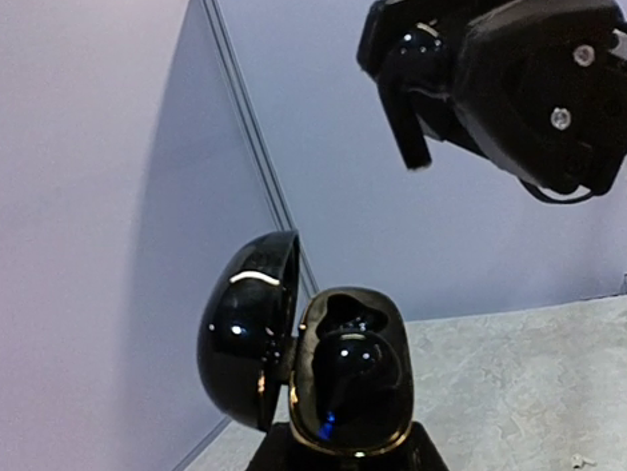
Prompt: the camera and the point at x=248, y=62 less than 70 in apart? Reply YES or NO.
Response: YES.

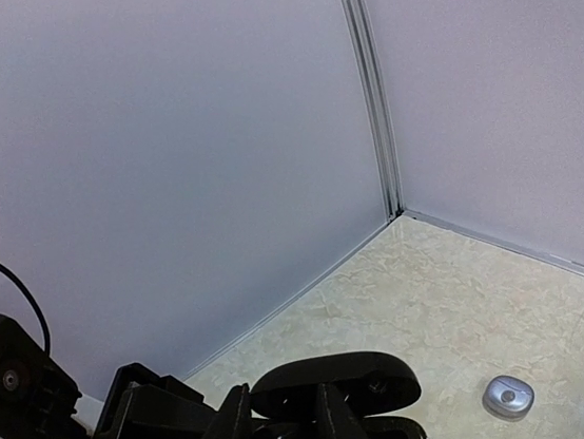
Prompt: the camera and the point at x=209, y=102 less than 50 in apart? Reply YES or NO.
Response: YES.

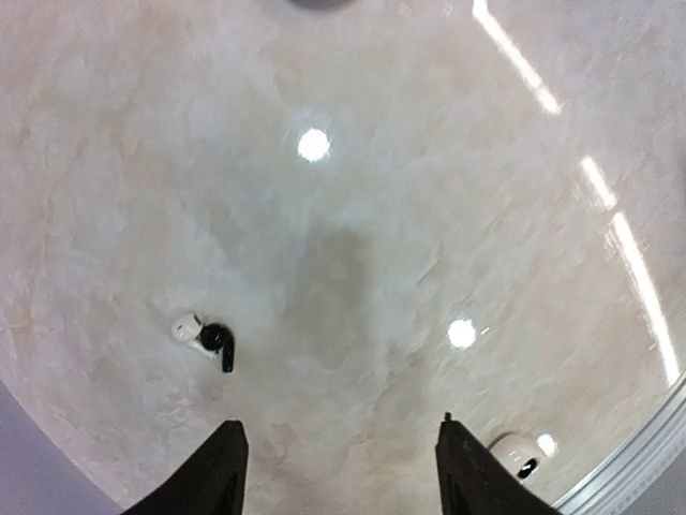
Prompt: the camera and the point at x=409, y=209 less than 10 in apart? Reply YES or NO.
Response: YES.

